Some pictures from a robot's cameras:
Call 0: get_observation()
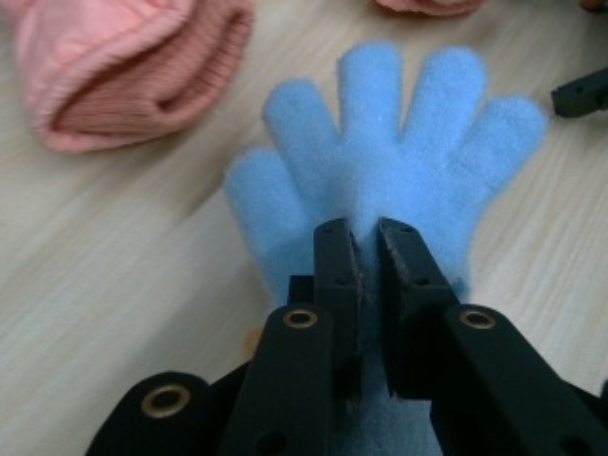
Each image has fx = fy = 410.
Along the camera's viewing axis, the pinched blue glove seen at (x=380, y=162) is 120 millimetres out.
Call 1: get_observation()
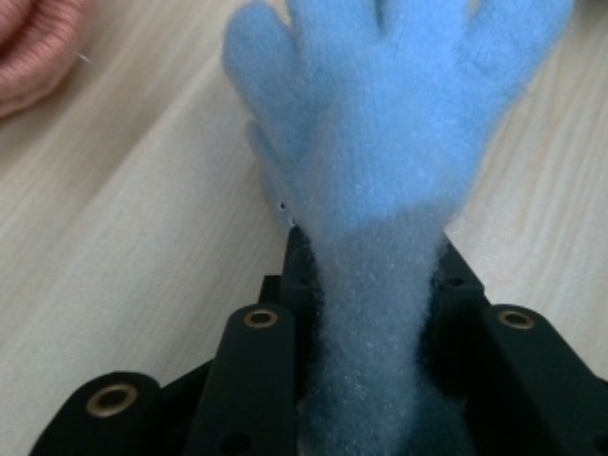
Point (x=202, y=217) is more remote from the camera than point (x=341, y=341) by 53 millimetres.
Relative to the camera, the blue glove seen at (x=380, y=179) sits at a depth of 78 millimetres.
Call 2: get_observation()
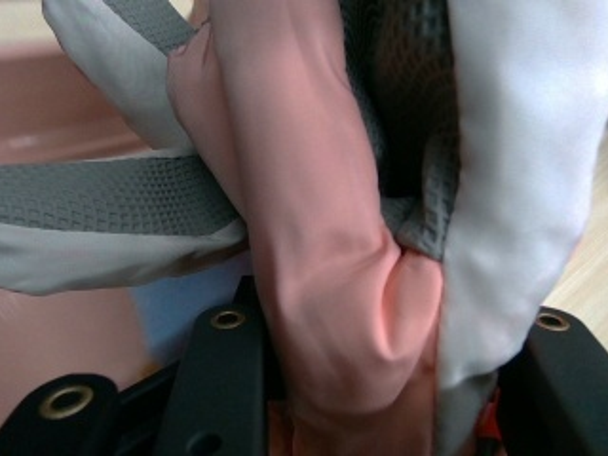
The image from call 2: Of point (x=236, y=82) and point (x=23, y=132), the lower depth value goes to point (x=236, y=82).
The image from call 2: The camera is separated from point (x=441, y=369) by 64 millimetres.
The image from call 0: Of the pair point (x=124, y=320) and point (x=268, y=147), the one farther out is point (x=268, y=147).
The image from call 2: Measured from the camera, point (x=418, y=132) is 68 millimetres away.
